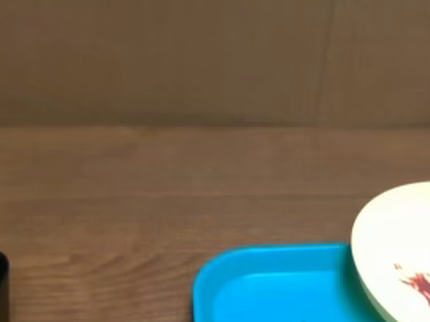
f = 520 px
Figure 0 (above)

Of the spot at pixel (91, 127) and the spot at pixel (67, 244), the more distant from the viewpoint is the spot at pixel (91, 127).
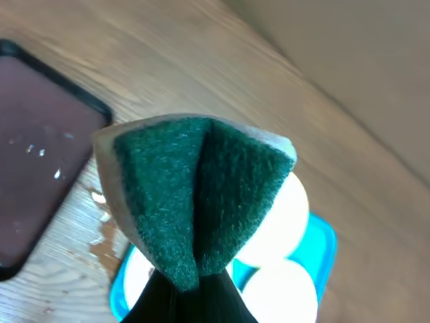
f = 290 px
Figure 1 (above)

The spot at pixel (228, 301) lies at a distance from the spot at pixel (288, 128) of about 22.8 inches.
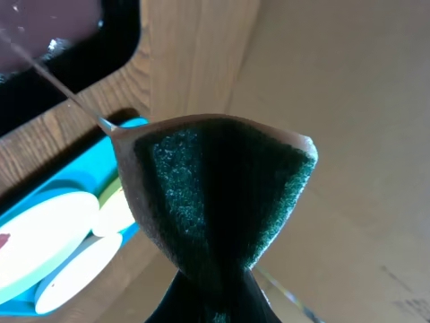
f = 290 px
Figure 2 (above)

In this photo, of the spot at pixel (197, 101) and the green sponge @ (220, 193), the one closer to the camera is the green sponge @ (220, 193).
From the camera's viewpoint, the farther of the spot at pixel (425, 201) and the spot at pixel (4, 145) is the spot at pixel (425, 201).
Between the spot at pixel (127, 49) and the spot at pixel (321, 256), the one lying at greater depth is the spot at pixel (321, 256).
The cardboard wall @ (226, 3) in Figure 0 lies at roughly 21.7 inches from the camera.
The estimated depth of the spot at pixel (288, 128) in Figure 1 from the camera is 24.2 inches.
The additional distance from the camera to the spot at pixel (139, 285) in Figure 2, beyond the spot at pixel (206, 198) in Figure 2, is 43.3 inches.
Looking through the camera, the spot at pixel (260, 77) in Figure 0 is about 23.3 inches away.
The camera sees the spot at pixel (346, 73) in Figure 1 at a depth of 22.6 inches.
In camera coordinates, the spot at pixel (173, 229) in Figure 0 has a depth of 16.8 inches.
